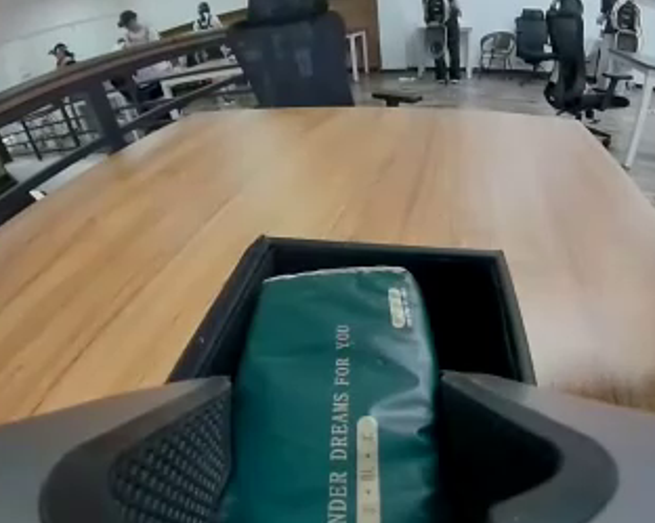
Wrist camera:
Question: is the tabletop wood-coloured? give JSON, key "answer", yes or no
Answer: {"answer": "yes"}

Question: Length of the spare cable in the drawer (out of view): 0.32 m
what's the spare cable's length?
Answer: 0.32 m

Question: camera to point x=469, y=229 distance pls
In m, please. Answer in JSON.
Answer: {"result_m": 0.30}

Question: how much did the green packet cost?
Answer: Can't tell from the photo.

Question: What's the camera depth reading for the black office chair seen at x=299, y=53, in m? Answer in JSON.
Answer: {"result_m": 1.11}

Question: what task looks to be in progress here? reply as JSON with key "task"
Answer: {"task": "placing a packet into a container or picking it out"}

